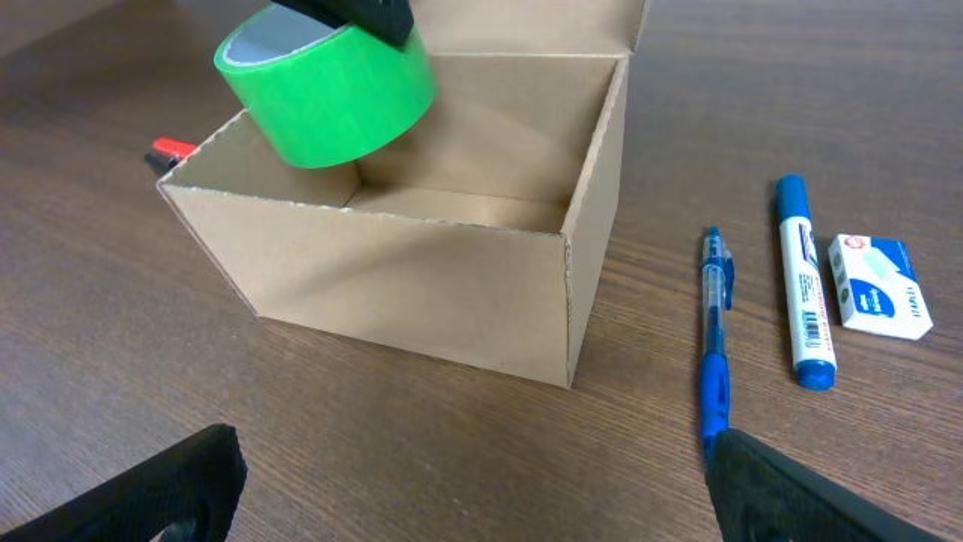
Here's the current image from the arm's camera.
<question>If you had to nudge the tape roll into the gripper's reach, which direction, left or right, in the camera frame would you nudge it?
(A) right (B) left</question>
<answer>(A) right</answer>
<question>In the picture, is moving to the tape roll from the centre a move towards or away from the left edge?
(A) towards (B) away from</question>
<answer>(A) towards</answer>
<question>Does moving the box at pixel column 877, row 286 to the image centre require increasing its x-coordinate?
(A) no (B) yes</question>
<answer>(A) no</answer>
